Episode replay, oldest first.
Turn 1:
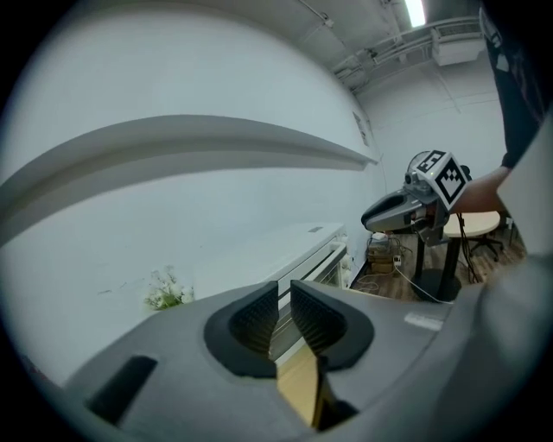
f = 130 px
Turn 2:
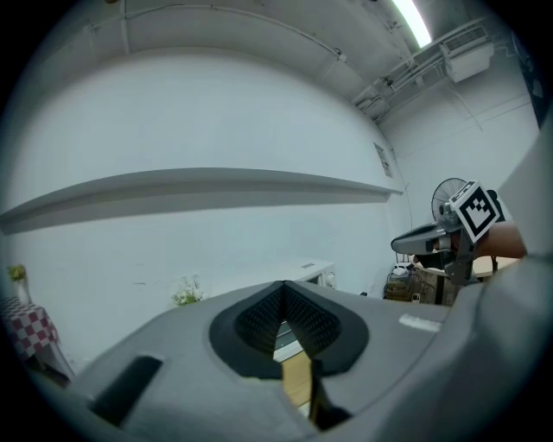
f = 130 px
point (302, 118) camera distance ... 0.87 m
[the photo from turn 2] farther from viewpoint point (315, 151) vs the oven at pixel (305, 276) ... point (315, 151)
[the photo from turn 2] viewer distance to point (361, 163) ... 1.16 m
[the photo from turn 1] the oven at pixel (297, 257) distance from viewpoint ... 0.26 m
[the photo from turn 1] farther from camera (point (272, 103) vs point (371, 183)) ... point (371, 183)
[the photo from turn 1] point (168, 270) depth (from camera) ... 0.38 m
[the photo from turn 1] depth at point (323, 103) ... 0.87 m
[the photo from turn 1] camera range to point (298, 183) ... 0.82 m
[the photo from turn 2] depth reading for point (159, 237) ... 0.51 m
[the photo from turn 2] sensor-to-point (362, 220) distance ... 1.23 m
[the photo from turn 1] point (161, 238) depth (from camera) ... 0.38 m
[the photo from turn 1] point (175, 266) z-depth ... 0.40 m
